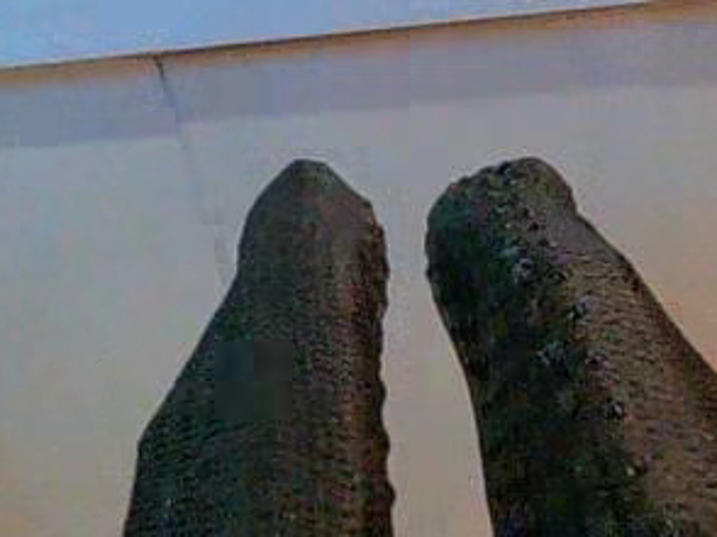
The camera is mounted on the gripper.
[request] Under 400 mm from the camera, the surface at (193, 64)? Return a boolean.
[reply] True
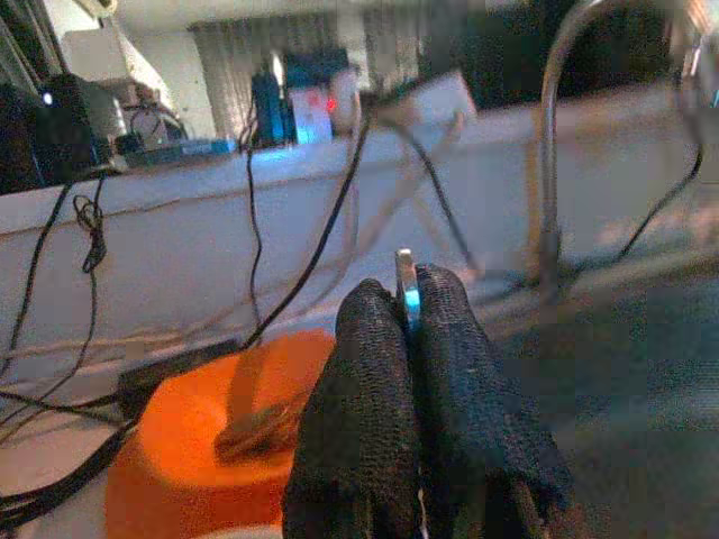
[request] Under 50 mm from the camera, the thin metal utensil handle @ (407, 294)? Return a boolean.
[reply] False
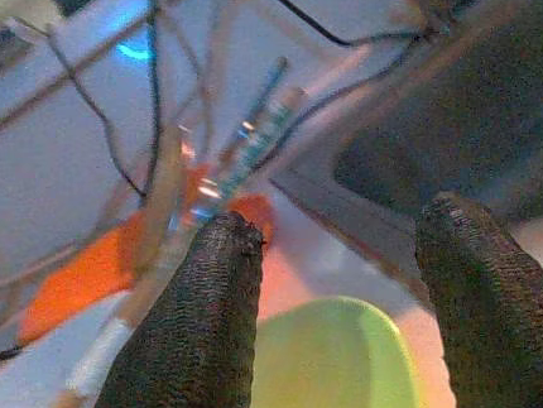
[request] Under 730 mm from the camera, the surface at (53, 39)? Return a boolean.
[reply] True
